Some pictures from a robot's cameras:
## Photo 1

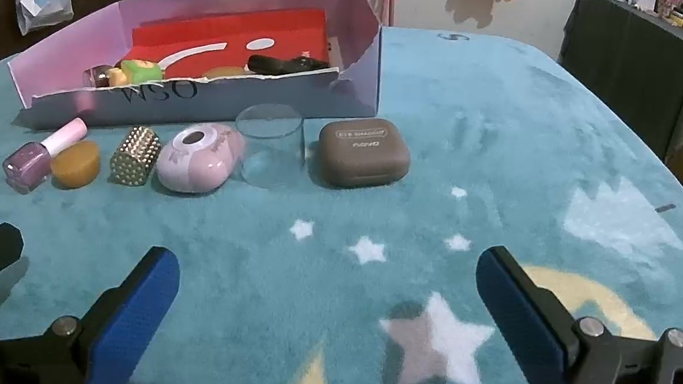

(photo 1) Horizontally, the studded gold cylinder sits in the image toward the left.
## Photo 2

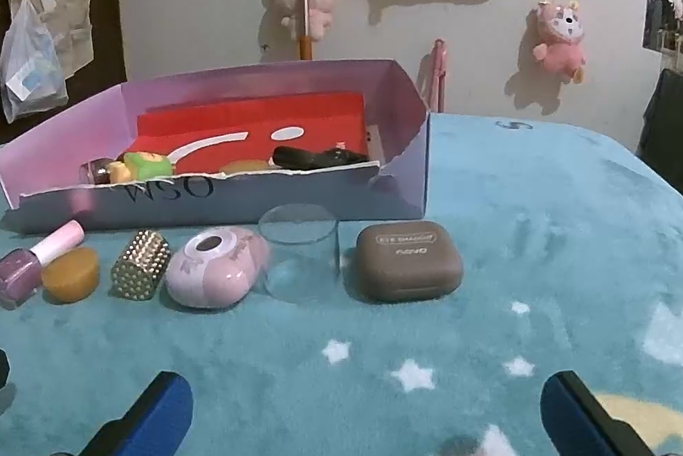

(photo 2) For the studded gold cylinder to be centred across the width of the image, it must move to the right.
